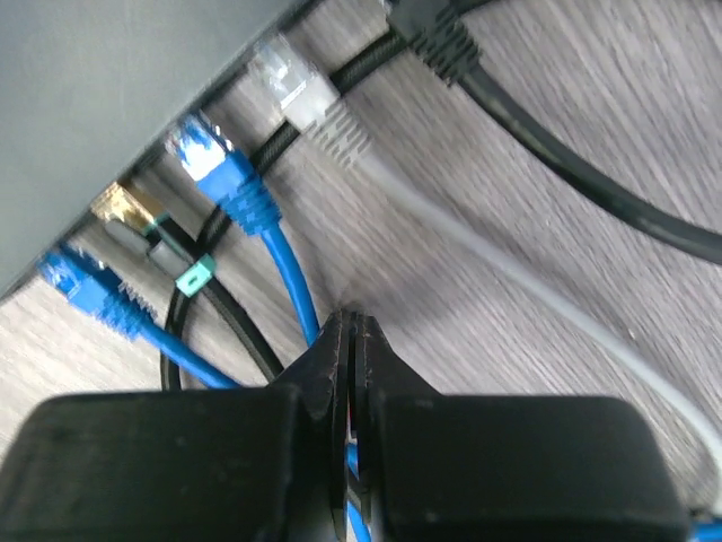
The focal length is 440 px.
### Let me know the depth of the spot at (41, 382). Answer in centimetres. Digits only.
17

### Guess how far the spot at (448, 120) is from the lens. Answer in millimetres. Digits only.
125

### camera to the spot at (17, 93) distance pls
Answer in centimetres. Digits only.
10

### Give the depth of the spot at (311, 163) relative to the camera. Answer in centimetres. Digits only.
13

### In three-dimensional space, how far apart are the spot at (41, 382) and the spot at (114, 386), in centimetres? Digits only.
3

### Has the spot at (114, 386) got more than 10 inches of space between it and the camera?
no

